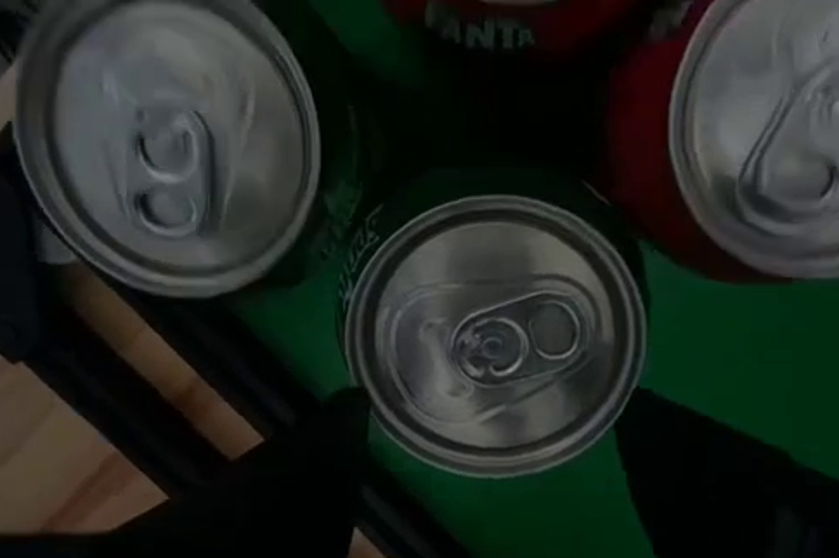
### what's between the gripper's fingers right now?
a drink can with a silver top is between the fingers.

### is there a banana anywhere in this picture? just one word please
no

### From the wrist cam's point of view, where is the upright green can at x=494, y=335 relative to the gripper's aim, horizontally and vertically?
right: 0.1cm, then up: 1.6cm

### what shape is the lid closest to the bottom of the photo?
it's round.

